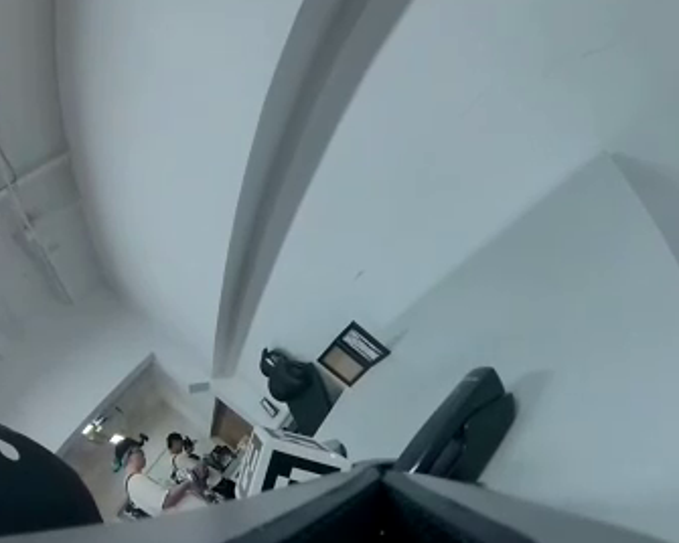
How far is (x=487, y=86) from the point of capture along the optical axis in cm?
61.4

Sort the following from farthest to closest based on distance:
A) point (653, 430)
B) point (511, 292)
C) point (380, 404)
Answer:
point (380, 404) > point (511, 292) > point (653, 430)

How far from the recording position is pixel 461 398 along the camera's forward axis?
9.12 inches

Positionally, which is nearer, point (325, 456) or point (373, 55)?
point (325, 456)

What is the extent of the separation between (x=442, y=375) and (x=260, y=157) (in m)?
0.839

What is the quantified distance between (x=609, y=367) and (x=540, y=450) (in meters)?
0.088

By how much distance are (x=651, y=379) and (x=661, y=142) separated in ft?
2.193

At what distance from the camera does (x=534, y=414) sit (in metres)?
0.212

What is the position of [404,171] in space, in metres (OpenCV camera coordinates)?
(0.172, -0.284, 0.842)

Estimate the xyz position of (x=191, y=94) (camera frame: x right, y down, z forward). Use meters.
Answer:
(-0.471, -0.558, 0.912)

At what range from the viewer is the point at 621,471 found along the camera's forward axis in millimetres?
106

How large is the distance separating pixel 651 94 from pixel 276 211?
1.169 meters

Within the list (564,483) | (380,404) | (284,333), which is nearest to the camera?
(564,483)

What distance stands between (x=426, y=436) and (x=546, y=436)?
0.099m

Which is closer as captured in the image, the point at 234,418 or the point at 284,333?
the point at 284,333

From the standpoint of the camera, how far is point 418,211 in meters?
0.882

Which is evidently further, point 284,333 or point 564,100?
point 284,333

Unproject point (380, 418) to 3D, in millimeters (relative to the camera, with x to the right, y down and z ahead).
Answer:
(70, 277, 532)

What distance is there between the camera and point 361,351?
2.942 feet

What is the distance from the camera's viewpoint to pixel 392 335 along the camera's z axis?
3.205ft

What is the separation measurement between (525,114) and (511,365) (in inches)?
23.62

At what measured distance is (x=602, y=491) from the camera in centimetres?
10.7

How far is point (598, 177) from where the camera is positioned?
450mm
